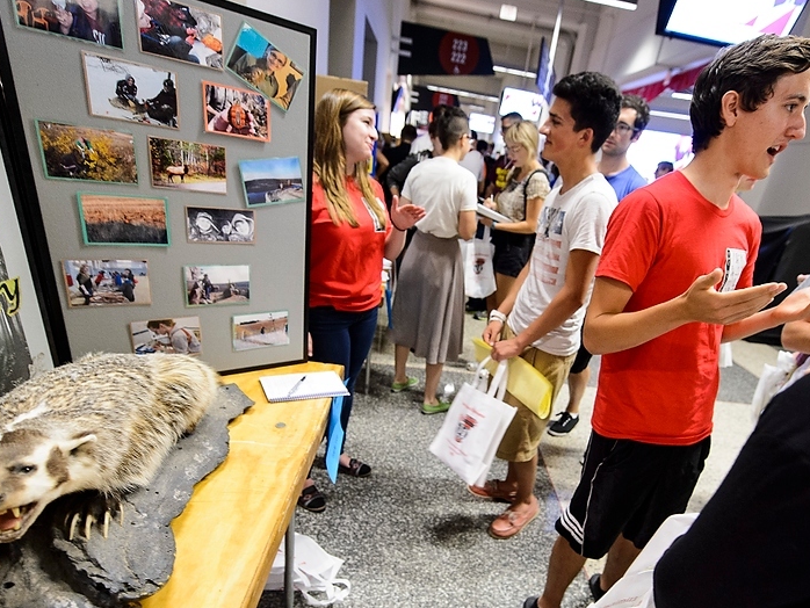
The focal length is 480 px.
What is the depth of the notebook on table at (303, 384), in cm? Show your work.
Edge pixels: (263, 390), (343, 383)
True size ≈ 21.7 cm
Size in the image = √((343 − 263)² + (390 − 383)²) = 80 px
Depth = focal length × true size ÷ size in the image = 480 × 21.7 ÷ 80 = 130.2 cm
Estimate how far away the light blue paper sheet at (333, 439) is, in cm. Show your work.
Edge pixels: (337, 396), (332, 483)
True size ≈ 27.6 cm
Size in the image = √((337 − 332)² + (483 − 396)²) = 87 px
Depth = focal length × true size ÷ size in the image = 480 × 27.6 ÷ 87 = 152.3 cm
